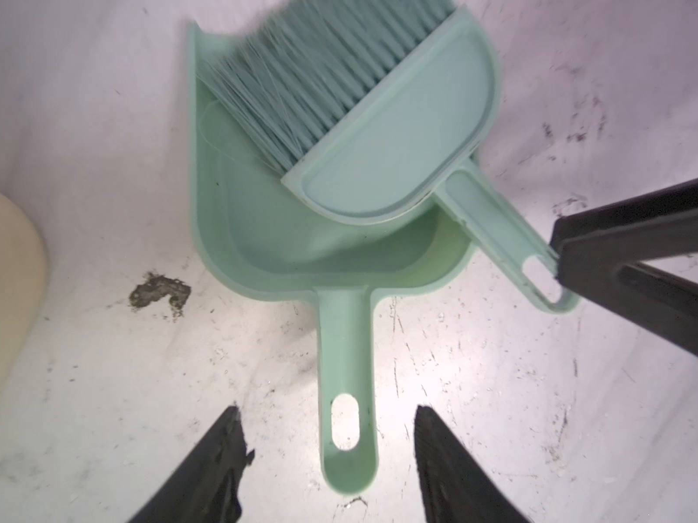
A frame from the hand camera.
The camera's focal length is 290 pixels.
**Depth comparison between the surface at (647, 307) and the surface at (66, 31): which is farther?**
surface at (66, 31)

**Is the surface at (214, 67) at less than 30 centimeters from the camera?**
Yes.

**distance camera the surface at (460, 326)
In centimetres, please.**
18.4

**Could you estimate how far the surface at (518, 246) is from the camera, in centimetres?**
14.5

**Quick sanity check: the surface at (289, 331) more than 40 centimeters out from the camera?**
No.

**How far is the surface at (113, 80) from where the picture was taken, in centimetres?**
14.3

